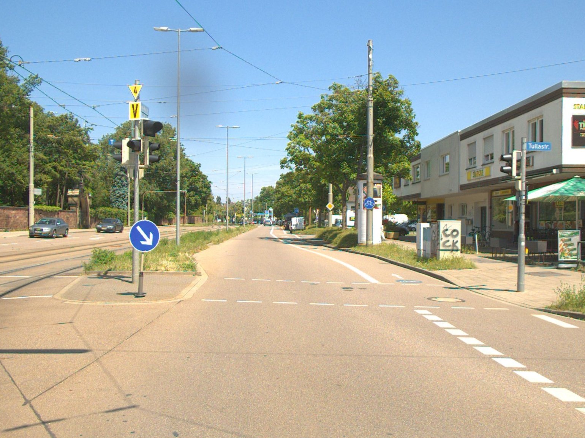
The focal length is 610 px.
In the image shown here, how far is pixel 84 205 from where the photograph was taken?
71.9 metres

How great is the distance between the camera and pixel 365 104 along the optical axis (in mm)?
37936

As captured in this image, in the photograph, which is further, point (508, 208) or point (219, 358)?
point (508, 208)

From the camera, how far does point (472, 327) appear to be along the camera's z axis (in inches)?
382

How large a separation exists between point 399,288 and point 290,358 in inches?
344

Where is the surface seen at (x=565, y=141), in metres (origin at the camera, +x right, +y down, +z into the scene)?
(11.31, -3.06, 25.24)

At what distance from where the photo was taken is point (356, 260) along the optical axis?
2633 cm

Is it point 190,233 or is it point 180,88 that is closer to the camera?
point 180,88

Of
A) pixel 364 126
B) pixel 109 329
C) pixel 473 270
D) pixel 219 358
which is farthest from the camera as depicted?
pixel 364 126

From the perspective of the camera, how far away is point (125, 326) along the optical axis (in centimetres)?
913

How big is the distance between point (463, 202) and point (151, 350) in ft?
133

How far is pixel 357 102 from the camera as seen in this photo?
38.2m

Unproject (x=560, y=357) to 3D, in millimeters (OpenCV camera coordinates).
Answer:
(3286, 1617, 7468)

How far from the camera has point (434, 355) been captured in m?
7.48

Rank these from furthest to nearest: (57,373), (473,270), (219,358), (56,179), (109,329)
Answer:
1. (56,179)
2. (473,270)
3. (109,329)
4. (219,358)
5. (57,373)

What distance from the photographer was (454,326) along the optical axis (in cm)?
974

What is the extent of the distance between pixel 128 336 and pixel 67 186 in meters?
70.6

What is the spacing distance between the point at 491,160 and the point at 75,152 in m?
49.8

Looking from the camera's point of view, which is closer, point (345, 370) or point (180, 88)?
point (345, 370)

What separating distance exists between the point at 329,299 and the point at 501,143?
22.4 meters

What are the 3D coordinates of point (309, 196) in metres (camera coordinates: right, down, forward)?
(2.02, -2.66, 75.46)

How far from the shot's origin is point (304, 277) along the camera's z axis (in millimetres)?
17844

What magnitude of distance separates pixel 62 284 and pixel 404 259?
46.3ft
